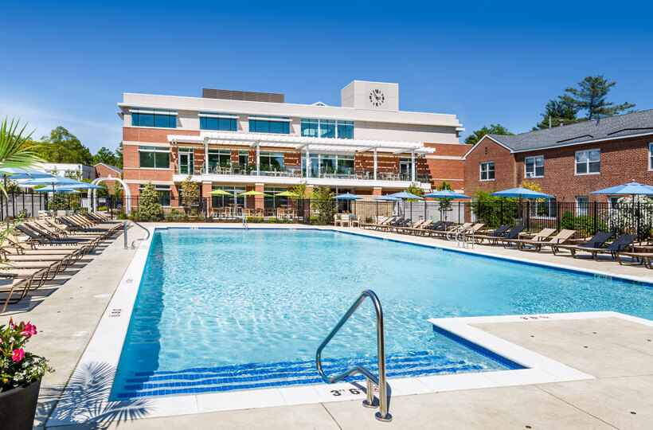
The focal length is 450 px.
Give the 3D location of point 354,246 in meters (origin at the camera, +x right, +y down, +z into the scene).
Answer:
(1.19, 1.32, 19.03)

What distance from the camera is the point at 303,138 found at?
40000mm

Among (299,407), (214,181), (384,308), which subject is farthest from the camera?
(214,181)

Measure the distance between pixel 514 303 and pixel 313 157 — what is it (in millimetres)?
35673

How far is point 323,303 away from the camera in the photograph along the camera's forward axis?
342 inches

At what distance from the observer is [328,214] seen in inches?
1215

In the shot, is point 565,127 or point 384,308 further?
point 565,127

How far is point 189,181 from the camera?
36969mm

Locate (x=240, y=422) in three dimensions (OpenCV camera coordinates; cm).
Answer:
(-60, 146, 318)

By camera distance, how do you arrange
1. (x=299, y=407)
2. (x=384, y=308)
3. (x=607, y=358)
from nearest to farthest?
1. (x=299, y=407)
2. (x=607, y=358)
3. (x=384, y=308)

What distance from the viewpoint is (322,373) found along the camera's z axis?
171 inches

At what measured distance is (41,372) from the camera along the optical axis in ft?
8.84

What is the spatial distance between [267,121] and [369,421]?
4220 centimetres

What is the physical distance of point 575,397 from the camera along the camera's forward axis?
367cm

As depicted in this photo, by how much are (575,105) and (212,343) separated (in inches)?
2594

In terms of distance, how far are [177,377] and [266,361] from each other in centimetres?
109

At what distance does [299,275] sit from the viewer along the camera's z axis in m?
11.8

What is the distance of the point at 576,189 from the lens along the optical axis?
1078 inches

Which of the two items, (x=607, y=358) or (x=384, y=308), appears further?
(x=384, y=308)

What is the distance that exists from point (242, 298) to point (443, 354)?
466 cm

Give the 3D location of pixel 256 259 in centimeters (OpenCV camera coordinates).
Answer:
(-228, 143, 1466)

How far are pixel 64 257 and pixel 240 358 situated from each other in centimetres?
580

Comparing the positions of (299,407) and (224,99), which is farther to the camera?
(224,99)
